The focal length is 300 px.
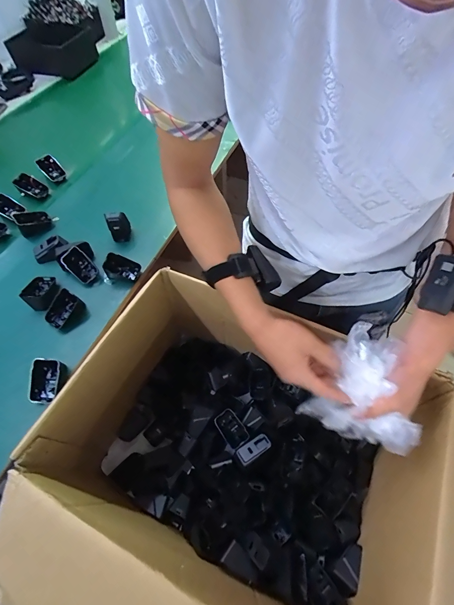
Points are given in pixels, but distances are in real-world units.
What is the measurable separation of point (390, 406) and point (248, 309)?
0.711 ft

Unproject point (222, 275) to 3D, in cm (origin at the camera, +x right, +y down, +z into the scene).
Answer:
(-0.6, -3.6, 40.2)

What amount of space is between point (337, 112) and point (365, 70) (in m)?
0.030

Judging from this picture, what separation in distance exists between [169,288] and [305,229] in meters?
0.325

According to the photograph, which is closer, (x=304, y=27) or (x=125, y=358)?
(x=304, y=27)

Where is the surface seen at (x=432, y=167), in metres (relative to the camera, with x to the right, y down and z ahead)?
(0.184, -0.120, 0.272)

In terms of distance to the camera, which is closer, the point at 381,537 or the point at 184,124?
the point at 184,124

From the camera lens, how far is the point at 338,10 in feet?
0.630

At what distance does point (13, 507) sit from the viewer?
39.5 cm

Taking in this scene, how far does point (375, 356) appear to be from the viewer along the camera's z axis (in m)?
0.404

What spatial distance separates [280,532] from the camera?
1.786ft

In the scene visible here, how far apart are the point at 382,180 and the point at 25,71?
4.552 feet

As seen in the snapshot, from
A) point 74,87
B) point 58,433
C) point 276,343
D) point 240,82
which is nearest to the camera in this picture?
point 240,82

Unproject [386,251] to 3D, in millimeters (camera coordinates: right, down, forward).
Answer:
(218, -69, 416)

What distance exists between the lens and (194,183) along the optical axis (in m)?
0.385

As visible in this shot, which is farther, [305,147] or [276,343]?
[276,343]

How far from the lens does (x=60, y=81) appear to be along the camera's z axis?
1.030 m

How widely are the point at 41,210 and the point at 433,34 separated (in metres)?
0.788

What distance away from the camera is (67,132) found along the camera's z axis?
101.0cm

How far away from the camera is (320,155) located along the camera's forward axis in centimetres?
28.4

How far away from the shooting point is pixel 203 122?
0.301 m

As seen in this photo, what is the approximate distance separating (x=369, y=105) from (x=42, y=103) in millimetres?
1184

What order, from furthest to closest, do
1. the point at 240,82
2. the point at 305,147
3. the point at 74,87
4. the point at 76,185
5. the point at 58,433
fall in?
1. the point at 74,87
2. the point at 76,185
3. the point at 58,433
4. the point at 305,147
5. the point at 240,82
